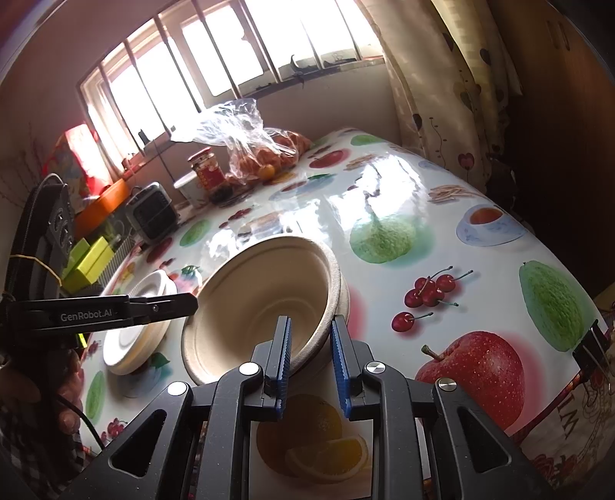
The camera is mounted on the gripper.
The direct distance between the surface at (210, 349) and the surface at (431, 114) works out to 60 cm.
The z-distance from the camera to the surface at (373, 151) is 42 cm.
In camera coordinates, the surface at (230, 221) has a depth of 42 cm.
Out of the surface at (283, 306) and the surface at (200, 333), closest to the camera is the surface at (200, 333).
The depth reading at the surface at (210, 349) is 16 cm.
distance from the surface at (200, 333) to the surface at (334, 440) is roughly 13 cm
